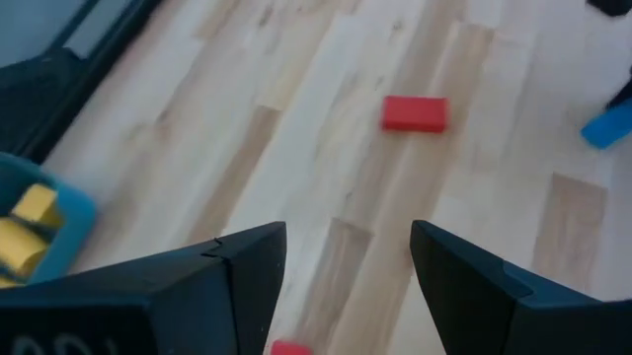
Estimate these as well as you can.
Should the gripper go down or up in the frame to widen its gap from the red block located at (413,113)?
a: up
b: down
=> b
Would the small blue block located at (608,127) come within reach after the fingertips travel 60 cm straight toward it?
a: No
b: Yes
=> b
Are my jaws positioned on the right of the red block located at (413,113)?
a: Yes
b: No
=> b
